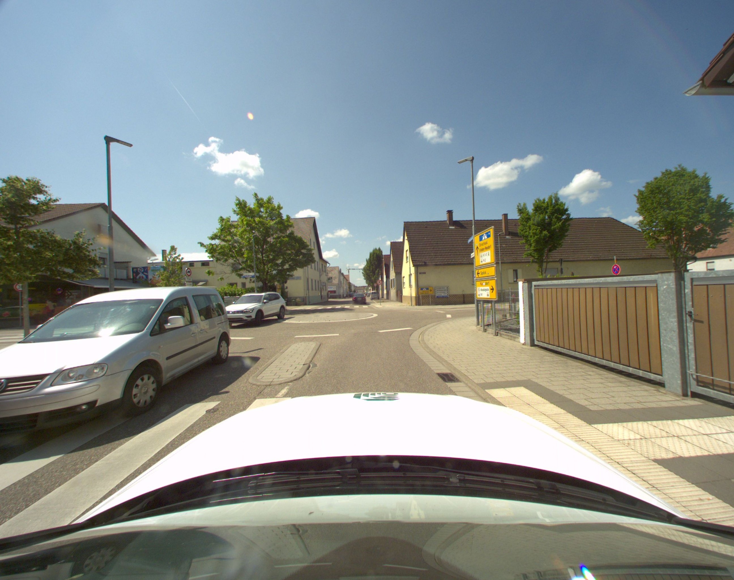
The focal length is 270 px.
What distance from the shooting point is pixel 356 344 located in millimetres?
7822

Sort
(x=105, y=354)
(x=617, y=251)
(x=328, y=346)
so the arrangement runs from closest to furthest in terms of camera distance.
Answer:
1. (x=105, y=354)
2. (x=328, y=346)
3. (x=617, y=251)

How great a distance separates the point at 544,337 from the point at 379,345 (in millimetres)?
4066

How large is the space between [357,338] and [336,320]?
541cm

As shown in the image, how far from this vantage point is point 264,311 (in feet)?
47.4

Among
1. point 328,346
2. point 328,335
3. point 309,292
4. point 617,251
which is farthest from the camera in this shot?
point 309,292

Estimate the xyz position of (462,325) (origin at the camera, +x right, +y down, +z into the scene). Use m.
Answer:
(3.56, 1.44, 10.89)

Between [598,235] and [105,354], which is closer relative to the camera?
[105,354]

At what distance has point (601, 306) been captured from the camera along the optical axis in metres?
4.85

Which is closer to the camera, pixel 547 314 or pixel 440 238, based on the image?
pixel 547 314

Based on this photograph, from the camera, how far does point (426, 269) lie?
86.2 feet

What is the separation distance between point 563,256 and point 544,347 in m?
25.5

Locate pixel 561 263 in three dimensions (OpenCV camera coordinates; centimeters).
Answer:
(1668, -214, 2415)

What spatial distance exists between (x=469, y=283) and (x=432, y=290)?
378 cm

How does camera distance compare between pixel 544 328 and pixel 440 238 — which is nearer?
pixel 544 328

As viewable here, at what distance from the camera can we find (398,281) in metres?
39.9

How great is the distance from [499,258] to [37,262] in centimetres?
2899

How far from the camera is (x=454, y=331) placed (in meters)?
9.42

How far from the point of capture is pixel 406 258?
30816 millimetres

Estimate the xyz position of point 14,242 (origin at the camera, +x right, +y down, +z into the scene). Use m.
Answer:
(-9.71, -1.23, 7.45)

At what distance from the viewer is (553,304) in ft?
20.0

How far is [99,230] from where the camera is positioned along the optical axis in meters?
25.2

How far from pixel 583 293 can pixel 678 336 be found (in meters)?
1.67
